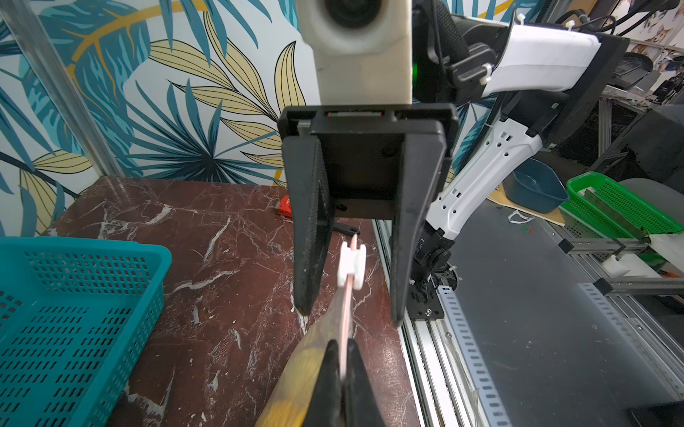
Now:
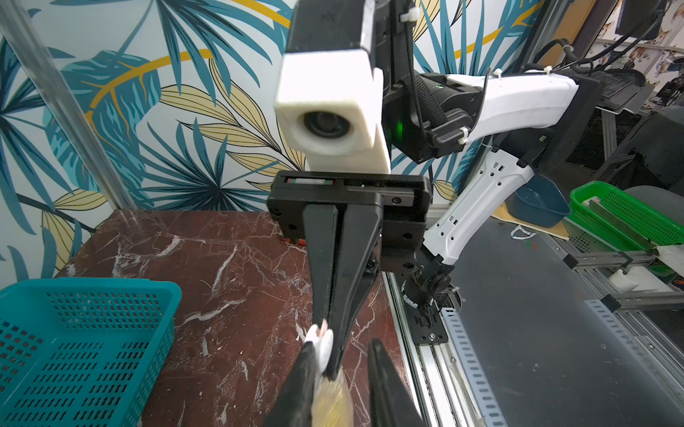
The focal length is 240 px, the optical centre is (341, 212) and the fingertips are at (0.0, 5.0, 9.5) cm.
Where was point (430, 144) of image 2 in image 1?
[449, 83]
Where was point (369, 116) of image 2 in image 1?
out of view
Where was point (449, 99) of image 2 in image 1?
[473, 29]
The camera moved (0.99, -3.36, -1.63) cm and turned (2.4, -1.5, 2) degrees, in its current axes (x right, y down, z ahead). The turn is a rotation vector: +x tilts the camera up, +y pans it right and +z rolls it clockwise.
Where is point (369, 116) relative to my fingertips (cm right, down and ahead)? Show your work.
Match in image 1: out of view, so can't triangulate
Depth ≈ 8.3 cm
Right of the camera ≈ 1.0 cm
Down from the camera ≈ -3.1 cm
From the fingertips = (right, down, depth) - fingertips = (1.0, -3.1, 8.3) - (0.0, 5.0, 9.5) = (1.0, -8.1, -1.2) cm
Would the fingertips close on that exact spot? no
